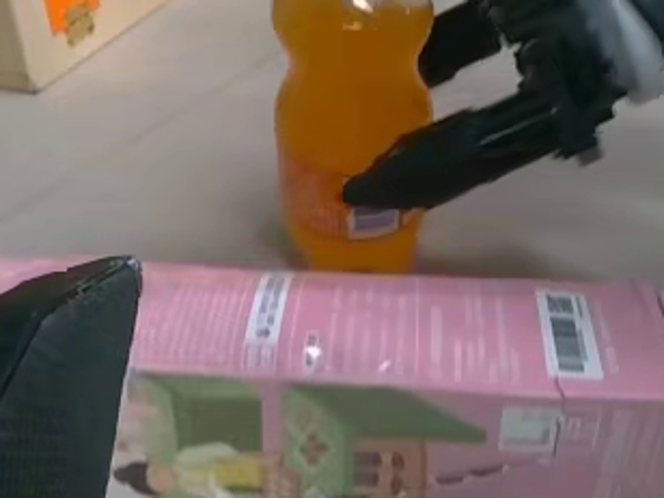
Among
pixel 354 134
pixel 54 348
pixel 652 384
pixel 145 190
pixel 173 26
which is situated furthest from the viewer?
pixel 173 26

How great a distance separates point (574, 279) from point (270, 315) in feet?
0.47

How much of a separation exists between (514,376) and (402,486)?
0.04 m

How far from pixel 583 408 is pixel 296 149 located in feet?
0.45

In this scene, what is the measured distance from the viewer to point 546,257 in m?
0.34

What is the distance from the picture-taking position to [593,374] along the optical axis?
21.8 centimetres

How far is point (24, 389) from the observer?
2.79 inches

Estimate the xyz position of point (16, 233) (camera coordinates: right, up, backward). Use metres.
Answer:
(-0.140, 0.007, -0.379)

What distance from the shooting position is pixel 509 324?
23.1cm

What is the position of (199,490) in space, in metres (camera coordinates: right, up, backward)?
(-0.037, -0.068, -0.240)

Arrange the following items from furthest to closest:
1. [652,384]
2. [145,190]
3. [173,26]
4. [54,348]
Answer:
[173,26] > [145,190] > [652,384] > [54,348]

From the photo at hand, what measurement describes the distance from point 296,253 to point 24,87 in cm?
22.3

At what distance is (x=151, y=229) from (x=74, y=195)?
5.3cm

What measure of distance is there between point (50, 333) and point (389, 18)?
210 mm

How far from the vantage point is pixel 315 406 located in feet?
0.73

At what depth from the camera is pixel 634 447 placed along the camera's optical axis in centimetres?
22.0

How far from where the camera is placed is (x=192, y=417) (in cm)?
22.7

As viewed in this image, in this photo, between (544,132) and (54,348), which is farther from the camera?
(544,132)

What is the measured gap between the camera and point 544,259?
0.34 m

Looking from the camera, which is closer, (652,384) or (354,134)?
(652,384)

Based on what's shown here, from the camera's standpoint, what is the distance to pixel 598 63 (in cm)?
25.7

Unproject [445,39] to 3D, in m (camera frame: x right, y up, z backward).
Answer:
(0.043, 0.079, -0.319)

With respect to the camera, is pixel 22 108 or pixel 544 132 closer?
pixel 544 132
